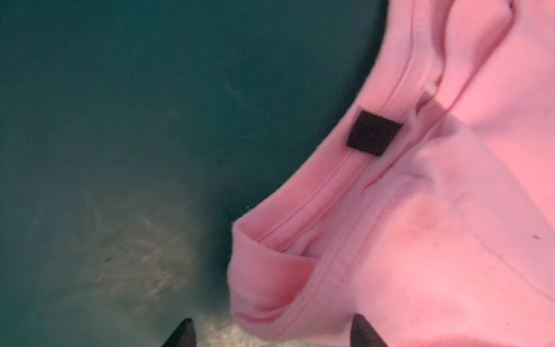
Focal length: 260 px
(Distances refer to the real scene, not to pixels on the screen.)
Distance, pixel [547, 337] to pixel [319, 133]?
0.132 m
What's the camera depth reading for pixel [547, 337]?
0.120 m
Find out if pixel [235, 29] is farther than 0.2 m from the camera
(Y/N)
N
distance pixel [430, 59] and pixel [369, 15]
0.032 m
Compute the norm of the vector from pixel [388, 130] to pixel [7, 157].
0.155 m
